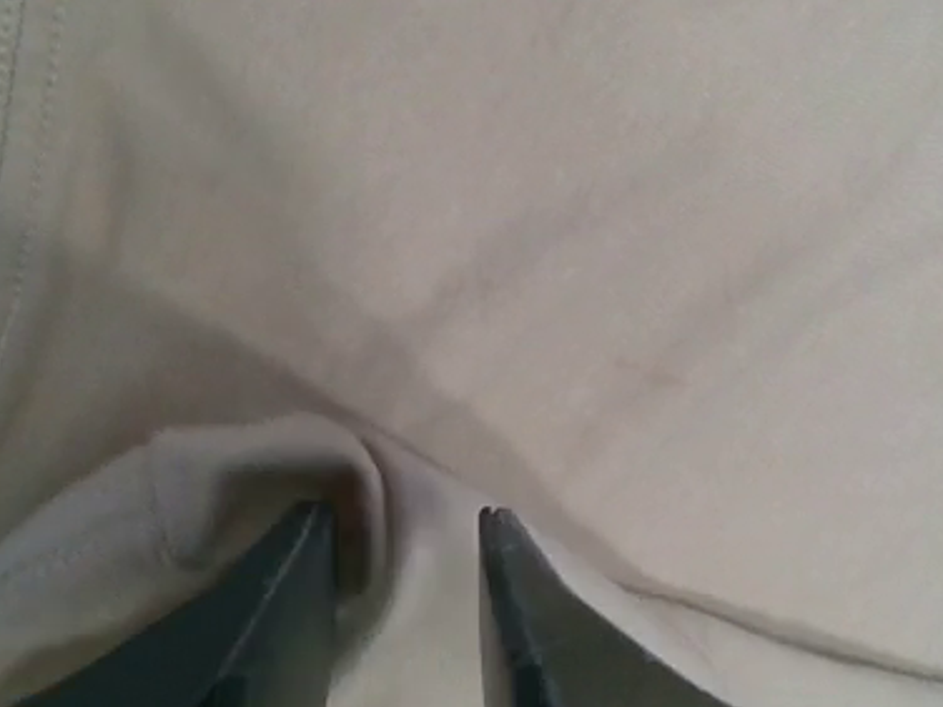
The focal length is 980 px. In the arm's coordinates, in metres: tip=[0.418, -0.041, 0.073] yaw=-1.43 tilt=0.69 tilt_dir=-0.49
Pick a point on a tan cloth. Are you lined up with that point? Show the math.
Tan cloth: at (718, 151)
Going straight down, the gripper lands at: (280, 398)
Error right in the image ≈ 0.110 m
Error up in the image ≈ 0.047 m
Image right, in the arm's axes = (cos(yaw), sin(yaw)) = (cos(-1.43), sin(-1.43)) = (0.140, -0.990)
Image up, in the arm's axes = (-sin(yaw), cos(yaw)) = (0.990, 0.140)
Move = error right × image right + error up × image up = 0.110 × (0.140, -0.990) + 0.047 × (0.990, 0.140) = (0.062, -0.102) m
Target = tip + move = (0.418, -0.041) + (0.062, -0.102) = (0.480, -0.143) m
Length of the move = √(0.062² + (-0.102)²) = 0.119 m
Lined up (within 0.02 m)? 0.119 ≥ 0.02, so no
